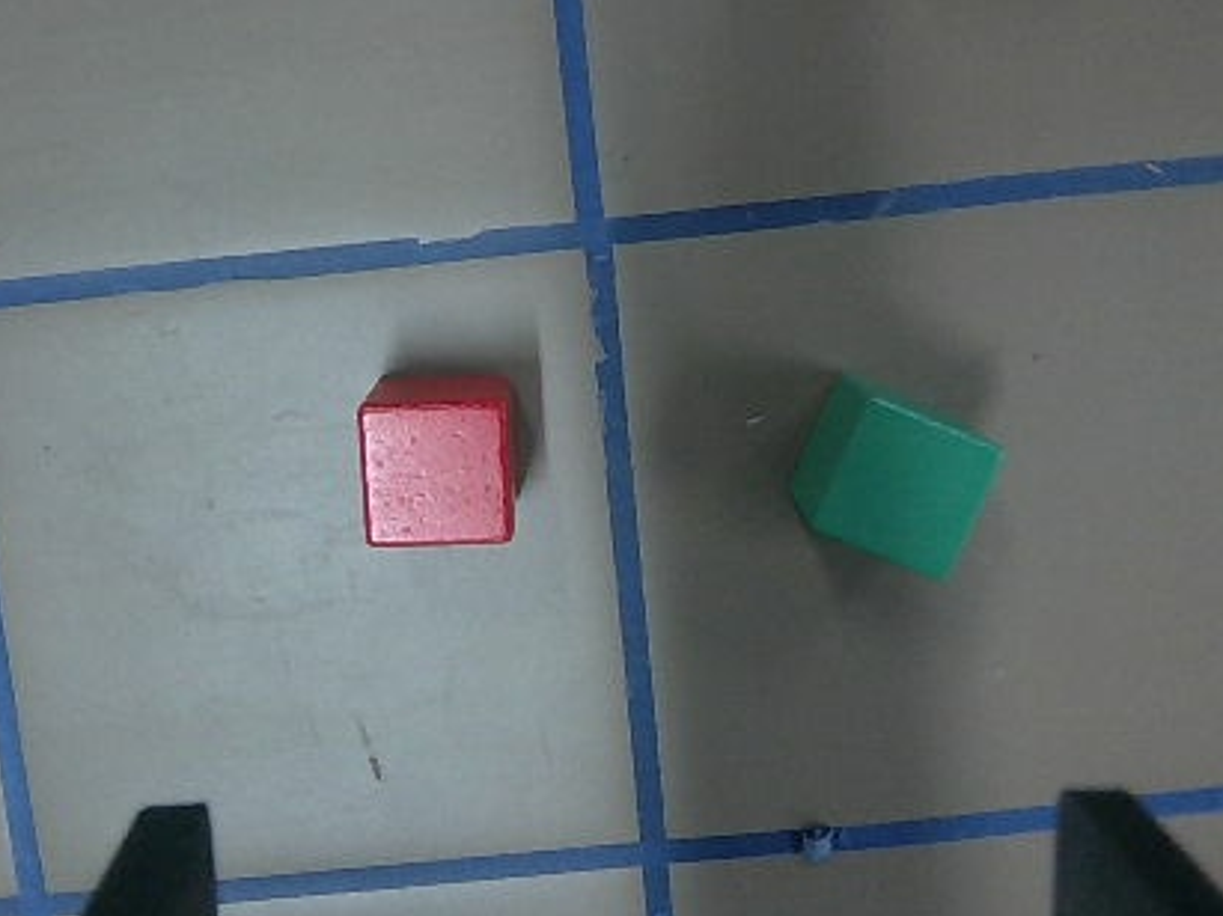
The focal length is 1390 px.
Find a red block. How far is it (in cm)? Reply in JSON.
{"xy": [438, 432], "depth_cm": 45.5}
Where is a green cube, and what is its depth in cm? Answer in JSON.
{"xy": [897, 483], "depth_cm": 44.8}
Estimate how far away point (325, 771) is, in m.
0.528
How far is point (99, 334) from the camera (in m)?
0.497
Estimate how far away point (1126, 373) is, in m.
0.495
